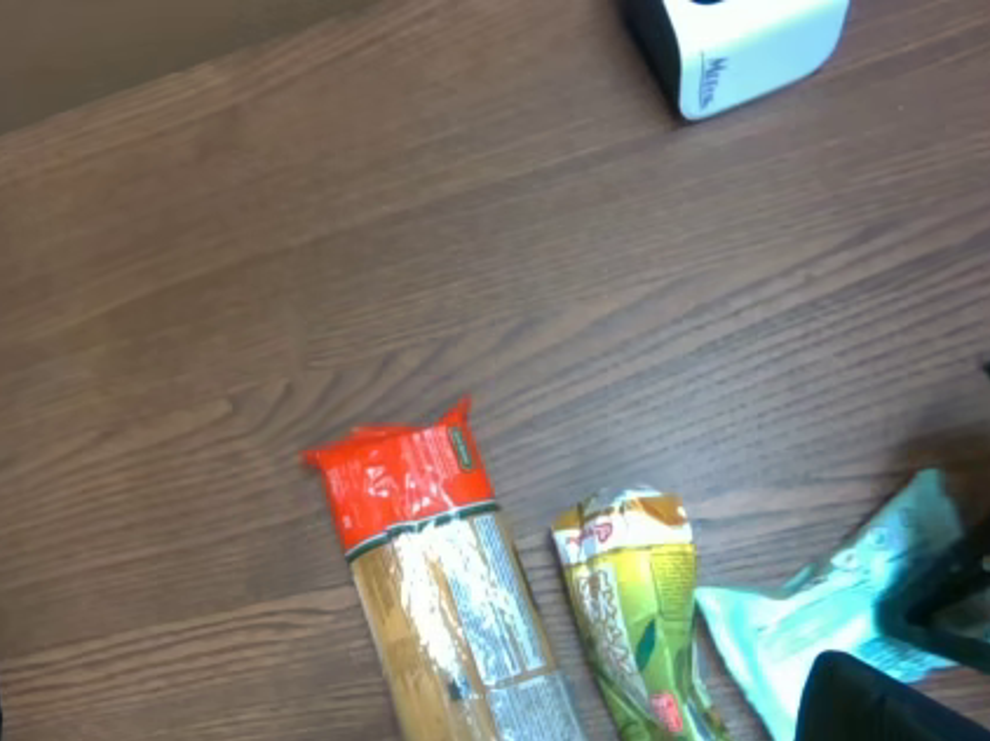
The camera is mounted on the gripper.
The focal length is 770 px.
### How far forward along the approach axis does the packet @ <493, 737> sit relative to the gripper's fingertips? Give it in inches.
6.7 in

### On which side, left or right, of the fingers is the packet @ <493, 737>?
right

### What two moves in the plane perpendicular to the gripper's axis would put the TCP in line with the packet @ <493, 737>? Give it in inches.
right by 1.9 in / down by 7.9 in

